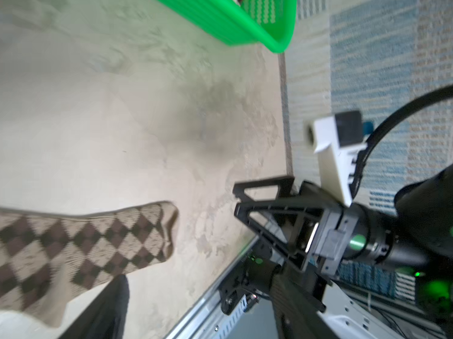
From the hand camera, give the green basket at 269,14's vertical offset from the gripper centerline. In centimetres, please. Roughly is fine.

up 16 cm

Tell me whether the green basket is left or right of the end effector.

right

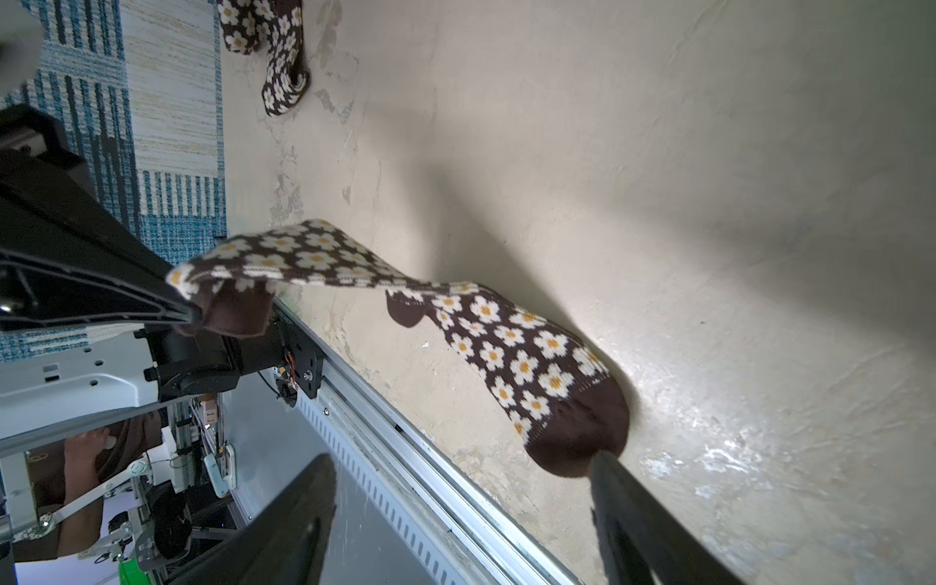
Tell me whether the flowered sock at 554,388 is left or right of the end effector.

right

